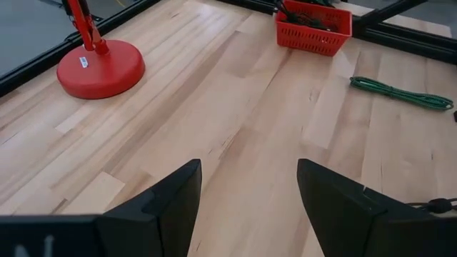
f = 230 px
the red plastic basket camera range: 474 mm
